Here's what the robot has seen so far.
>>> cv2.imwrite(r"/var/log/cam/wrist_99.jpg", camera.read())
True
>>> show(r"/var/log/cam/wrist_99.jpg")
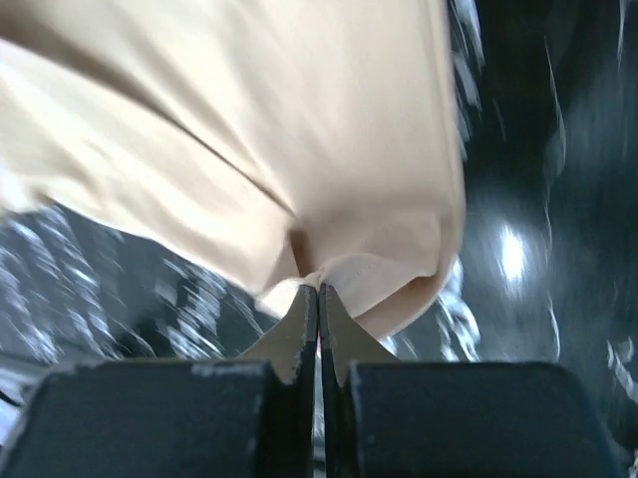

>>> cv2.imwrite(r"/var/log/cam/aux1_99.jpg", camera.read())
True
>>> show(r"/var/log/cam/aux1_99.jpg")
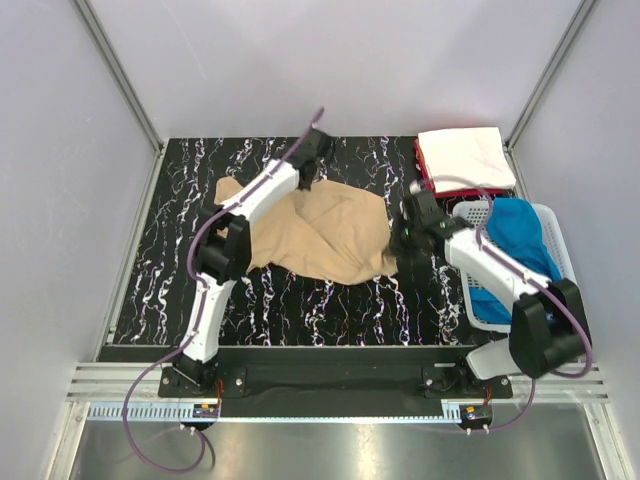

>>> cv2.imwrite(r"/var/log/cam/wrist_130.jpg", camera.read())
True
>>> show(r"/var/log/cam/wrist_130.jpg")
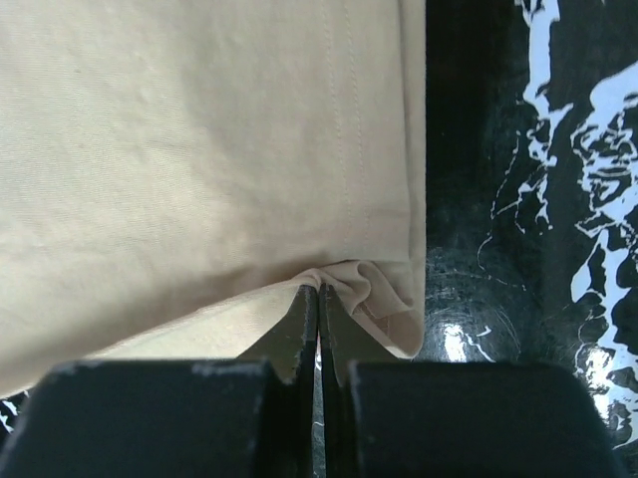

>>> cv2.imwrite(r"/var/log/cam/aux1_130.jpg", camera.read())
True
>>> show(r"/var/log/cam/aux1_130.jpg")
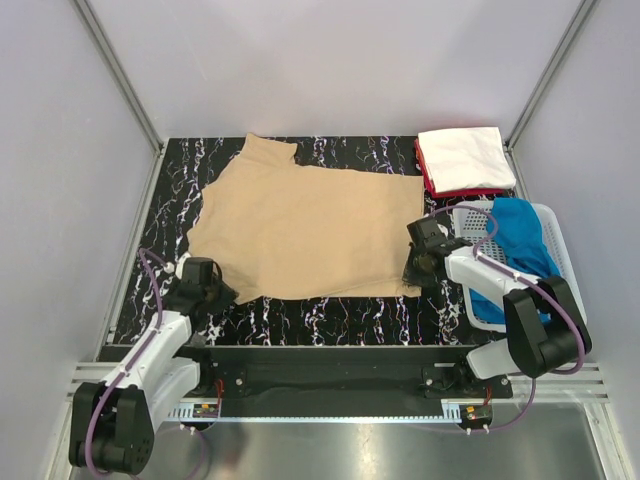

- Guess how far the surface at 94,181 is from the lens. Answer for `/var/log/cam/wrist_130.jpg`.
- 15.8 cm
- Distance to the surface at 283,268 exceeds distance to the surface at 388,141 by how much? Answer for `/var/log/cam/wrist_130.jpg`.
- 3.1 cm
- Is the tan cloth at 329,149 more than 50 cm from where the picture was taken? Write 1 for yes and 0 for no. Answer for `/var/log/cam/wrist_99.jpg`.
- 0
